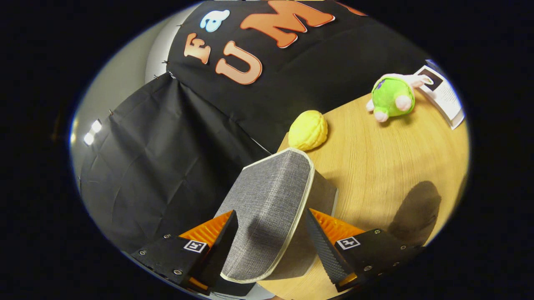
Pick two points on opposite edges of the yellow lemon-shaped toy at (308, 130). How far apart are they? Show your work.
Actual size ≈ 14.2 cm
Edges: (288, 130), (328, 130)
Size in the image = 328 - 288 = 40 px
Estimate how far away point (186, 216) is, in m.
0.657
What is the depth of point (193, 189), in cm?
73.5
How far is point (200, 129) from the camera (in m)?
0.867
